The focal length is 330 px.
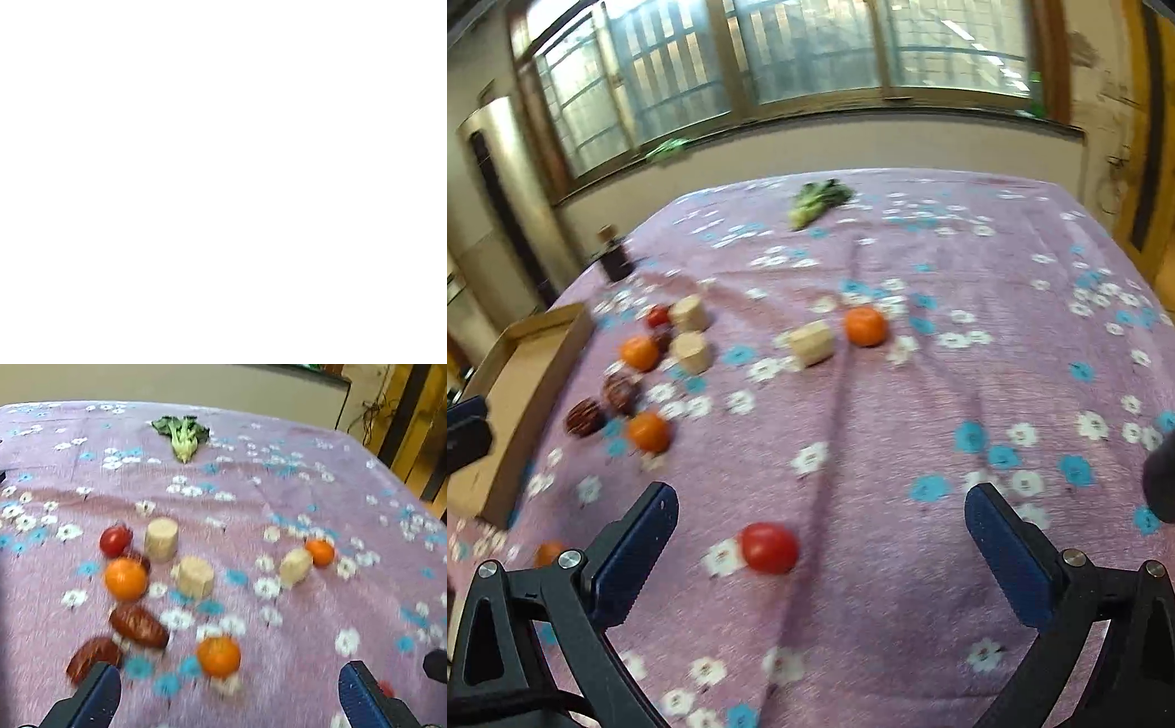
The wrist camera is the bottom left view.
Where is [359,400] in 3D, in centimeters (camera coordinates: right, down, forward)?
(66.4, -73.2, 144.5)

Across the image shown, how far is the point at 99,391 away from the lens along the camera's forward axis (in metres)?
1.232

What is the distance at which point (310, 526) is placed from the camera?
0.428 metres

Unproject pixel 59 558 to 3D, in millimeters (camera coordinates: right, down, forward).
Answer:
(-164, 11, 306)

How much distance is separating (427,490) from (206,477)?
1.422 meters

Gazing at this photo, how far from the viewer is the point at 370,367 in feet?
4.361

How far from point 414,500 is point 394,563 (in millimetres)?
273

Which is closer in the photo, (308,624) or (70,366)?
(308,624)

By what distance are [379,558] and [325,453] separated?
0.346 meters

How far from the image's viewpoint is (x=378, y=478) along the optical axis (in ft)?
2.078

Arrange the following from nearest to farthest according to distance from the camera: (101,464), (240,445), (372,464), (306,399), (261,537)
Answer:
(261,537) < (101,464) < (240,445) < (372,464) < (306,399)

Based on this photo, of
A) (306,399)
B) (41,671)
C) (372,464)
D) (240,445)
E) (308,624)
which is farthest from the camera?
(306,399)

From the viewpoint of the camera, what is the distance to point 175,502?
0.403 meters

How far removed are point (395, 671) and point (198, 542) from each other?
0.791ft

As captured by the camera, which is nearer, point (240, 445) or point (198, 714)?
point (198, 714)

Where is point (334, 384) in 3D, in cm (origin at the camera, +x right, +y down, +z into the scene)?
(51.3, -77.1, 138.2)

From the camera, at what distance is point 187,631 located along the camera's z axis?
268mm

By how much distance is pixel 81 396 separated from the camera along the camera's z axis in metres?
1.221

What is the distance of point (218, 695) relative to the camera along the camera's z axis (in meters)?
0.227

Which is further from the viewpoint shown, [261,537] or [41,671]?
[261,537]

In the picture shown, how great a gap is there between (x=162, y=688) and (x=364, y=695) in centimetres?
17.3

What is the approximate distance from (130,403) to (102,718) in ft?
2.509

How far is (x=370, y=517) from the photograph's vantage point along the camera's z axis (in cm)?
48.9
